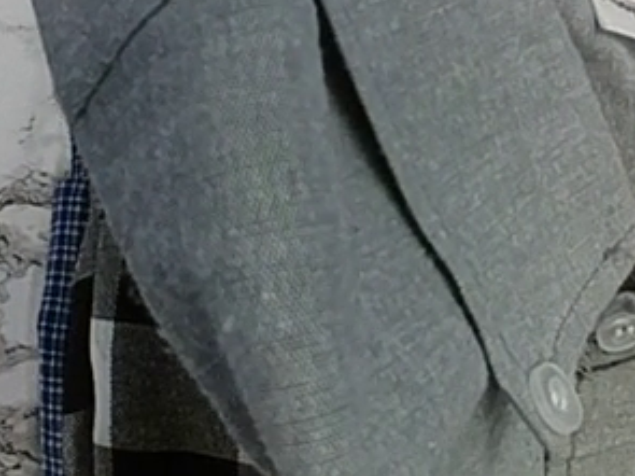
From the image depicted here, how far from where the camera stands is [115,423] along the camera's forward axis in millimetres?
185

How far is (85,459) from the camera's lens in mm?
196

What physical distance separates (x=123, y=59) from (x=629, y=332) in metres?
0.109

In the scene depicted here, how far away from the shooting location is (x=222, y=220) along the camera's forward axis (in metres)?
0.074

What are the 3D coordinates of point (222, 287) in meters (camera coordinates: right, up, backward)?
(-0.010, -0.005, -0.074)

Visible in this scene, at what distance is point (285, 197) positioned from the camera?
0.076 m

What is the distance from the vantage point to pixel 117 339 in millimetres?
187

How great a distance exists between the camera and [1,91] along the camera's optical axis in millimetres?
314

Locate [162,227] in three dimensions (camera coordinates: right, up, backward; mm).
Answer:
(-16, 1, -75)

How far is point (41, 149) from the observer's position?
314 millimetres

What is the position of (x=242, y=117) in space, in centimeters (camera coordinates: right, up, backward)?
(-0.8, 1.3, -7.5)

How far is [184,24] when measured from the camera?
0.075 meters

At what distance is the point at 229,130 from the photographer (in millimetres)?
75
